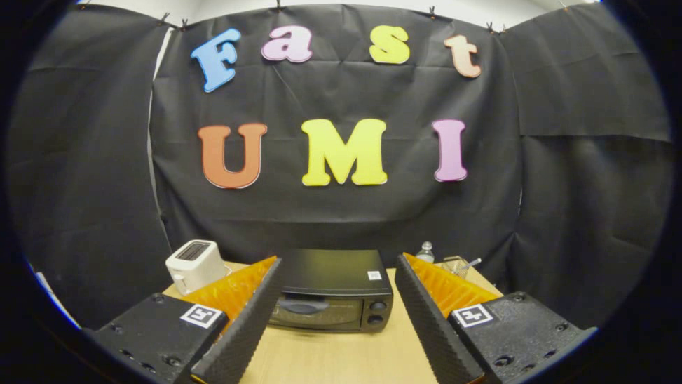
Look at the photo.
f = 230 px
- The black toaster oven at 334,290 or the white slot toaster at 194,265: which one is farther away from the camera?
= white slot toaster
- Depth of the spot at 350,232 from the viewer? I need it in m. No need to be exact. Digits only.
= 0.94
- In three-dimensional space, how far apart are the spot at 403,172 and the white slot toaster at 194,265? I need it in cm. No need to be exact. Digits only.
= 87
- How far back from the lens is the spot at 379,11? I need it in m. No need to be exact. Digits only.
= 0.75
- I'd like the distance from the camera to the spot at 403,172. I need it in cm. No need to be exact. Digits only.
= 92
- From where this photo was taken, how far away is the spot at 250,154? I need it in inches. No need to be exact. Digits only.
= 35
